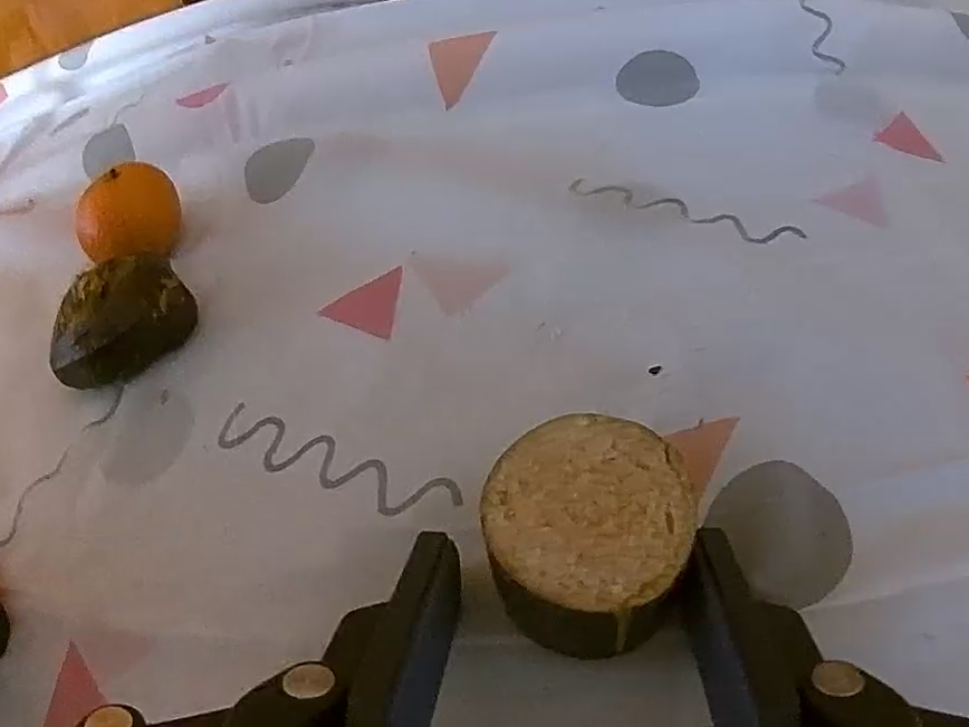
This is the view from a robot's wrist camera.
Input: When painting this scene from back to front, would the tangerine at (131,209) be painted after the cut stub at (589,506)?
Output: No
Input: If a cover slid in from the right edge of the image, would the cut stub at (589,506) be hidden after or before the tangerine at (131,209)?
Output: Before
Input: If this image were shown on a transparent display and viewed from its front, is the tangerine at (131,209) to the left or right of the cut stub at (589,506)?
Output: Left
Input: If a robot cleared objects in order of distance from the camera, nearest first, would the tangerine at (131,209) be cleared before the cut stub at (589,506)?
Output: No
